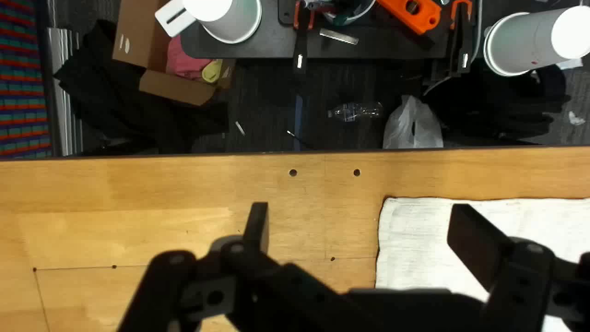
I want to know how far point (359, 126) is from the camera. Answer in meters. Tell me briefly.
Roughly 1.42 meters.
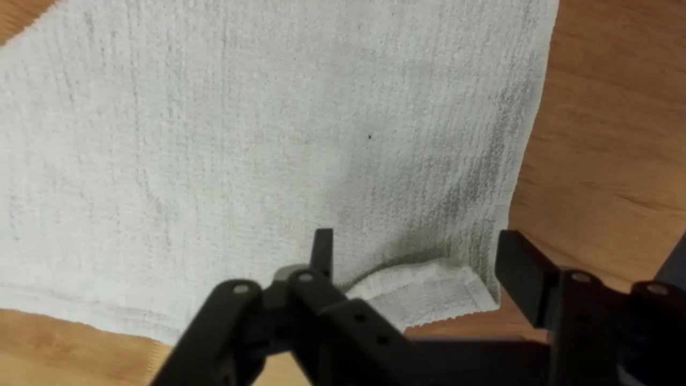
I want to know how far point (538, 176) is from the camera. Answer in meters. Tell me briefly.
Roughly 0.22 meters.
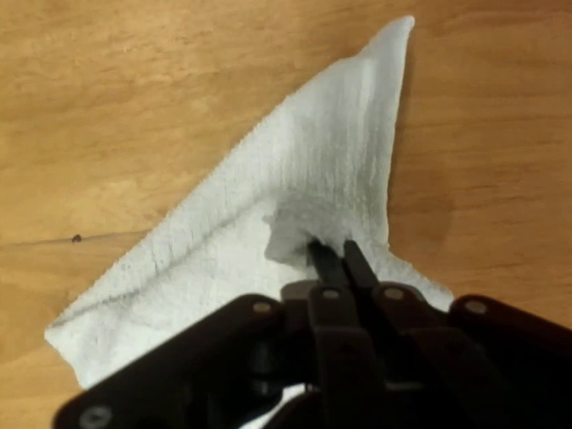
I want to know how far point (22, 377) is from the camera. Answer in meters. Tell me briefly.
Roughly 0.30 meters.
